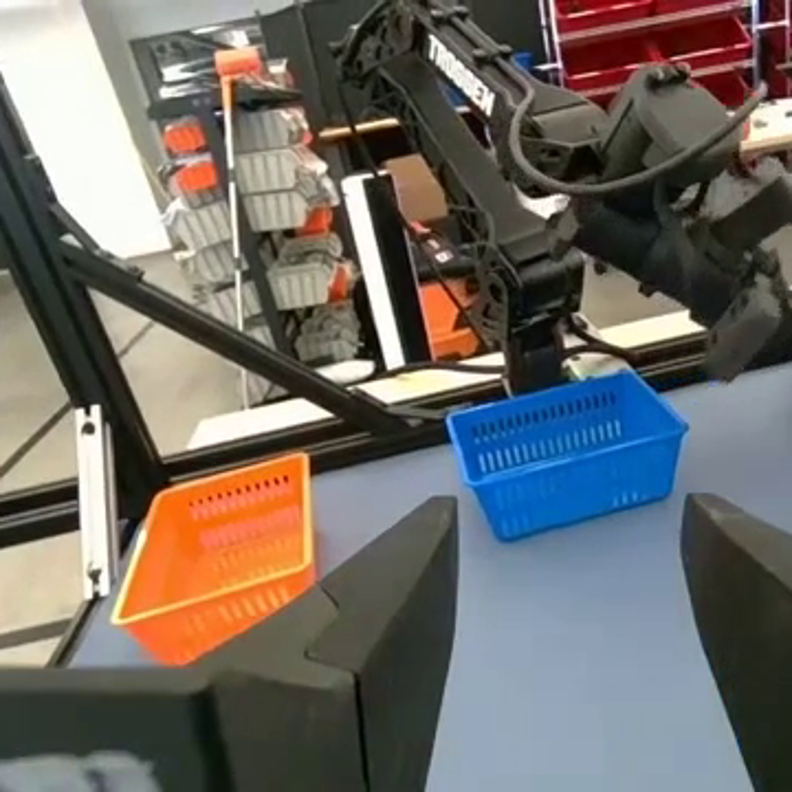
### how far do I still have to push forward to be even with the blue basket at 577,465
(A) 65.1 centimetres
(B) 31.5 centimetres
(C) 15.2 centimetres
B

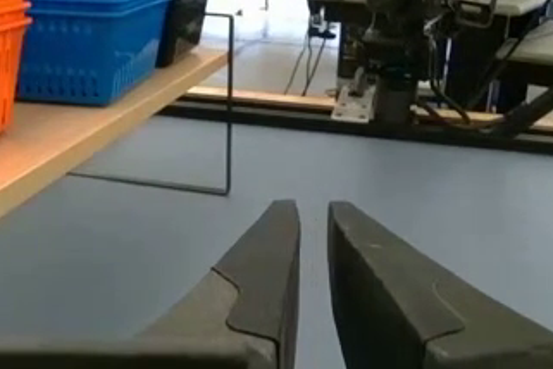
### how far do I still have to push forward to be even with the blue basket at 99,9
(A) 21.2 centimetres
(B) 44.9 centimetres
A

